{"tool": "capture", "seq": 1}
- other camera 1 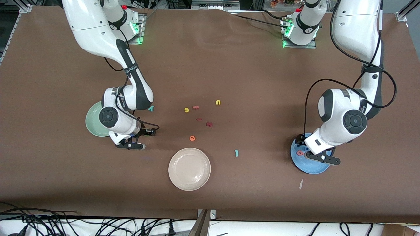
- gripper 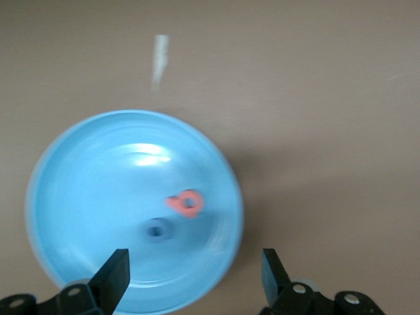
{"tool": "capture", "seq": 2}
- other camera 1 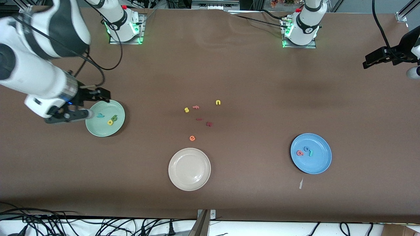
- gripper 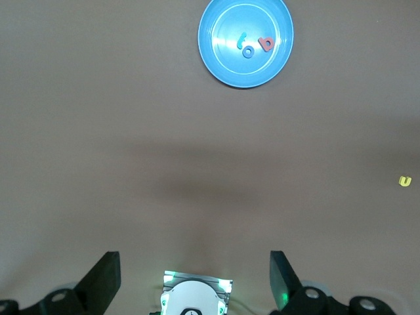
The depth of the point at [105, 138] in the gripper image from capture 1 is 24 cm.
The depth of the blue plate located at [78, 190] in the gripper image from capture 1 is 25 cm.
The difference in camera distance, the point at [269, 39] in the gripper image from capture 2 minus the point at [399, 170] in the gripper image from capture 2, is -9 cm.
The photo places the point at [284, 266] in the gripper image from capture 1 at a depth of 26 cm.
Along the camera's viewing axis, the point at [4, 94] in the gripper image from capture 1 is 25 cm out.
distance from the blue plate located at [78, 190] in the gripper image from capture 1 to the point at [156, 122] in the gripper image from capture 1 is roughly 10 cm
